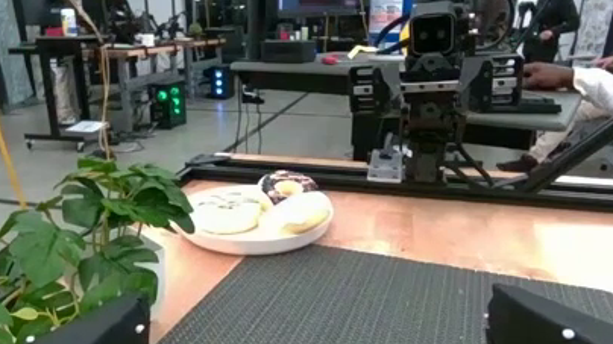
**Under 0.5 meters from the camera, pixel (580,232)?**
No.

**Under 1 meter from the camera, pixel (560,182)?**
Yes.

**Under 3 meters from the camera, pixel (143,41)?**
No.

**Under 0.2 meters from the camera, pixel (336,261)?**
No.

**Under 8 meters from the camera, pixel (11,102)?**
Yes.

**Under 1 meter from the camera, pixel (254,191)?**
Yes.

